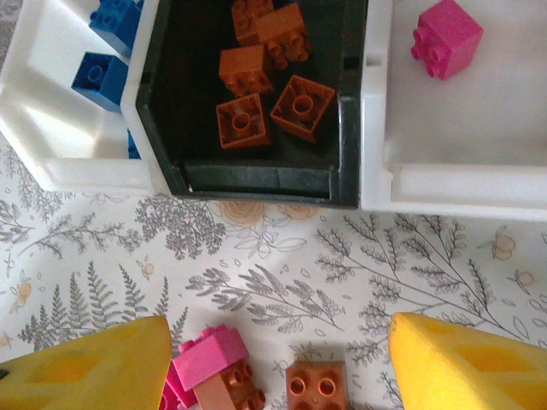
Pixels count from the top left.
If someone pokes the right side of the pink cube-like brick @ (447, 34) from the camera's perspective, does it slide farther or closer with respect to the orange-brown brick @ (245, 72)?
Closer.
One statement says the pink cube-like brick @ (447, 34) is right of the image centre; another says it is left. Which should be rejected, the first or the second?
The second.
